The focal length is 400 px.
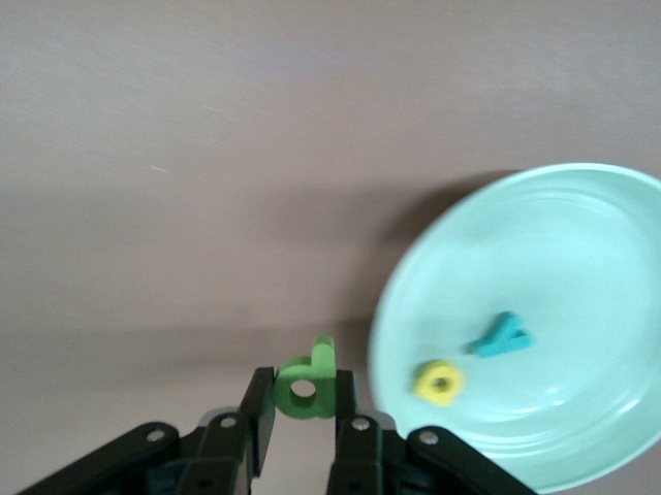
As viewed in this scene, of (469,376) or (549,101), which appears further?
(469,376)

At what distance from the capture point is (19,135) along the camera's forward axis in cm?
19.1

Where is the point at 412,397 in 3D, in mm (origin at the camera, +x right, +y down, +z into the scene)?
(47, 88, 235)

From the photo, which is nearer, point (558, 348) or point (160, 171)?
point (160, 171)

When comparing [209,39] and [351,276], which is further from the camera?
[351,276]

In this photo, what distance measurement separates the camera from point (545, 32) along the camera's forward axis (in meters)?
0.201

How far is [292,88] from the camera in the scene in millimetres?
197

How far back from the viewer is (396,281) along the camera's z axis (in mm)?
198

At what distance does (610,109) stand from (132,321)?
0.935ft

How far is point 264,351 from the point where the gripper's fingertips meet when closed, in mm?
73

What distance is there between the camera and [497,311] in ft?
0.764

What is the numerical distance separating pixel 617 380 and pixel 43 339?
1.119 ft

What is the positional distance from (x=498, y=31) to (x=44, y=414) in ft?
1.065

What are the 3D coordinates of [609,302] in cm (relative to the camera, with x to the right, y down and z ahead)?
(16.6, 3.2, 23.8)

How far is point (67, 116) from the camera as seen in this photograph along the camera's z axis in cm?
19.1

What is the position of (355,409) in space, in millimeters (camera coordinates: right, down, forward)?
(7, 52, 129)

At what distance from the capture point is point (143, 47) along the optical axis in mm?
186

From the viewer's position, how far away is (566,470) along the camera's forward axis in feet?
0.813

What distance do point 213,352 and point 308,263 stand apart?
2.98 inches

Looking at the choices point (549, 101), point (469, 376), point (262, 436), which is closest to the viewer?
point (262, 436)

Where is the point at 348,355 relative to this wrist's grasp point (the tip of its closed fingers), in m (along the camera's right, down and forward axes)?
(0.020, 0.003, 0.073)

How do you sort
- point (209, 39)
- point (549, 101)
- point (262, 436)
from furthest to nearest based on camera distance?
1. point (549, 101)
2. point (209, 39)
3. point (262, 436)

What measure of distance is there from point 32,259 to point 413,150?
20.7 centimetres

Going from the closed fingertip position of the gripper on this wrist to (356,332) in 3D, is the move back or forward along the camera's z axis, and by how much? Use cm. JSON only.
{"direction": "forward", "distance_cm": 6.9}

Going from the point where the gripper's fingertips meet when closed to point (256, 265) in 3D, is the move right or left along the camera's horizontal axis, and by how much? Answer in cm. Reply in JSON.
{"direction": "left", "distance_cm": 3.1}

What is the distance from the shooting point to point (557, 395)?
25.1 cm

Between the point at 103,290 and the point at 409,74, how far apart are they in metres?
0.196
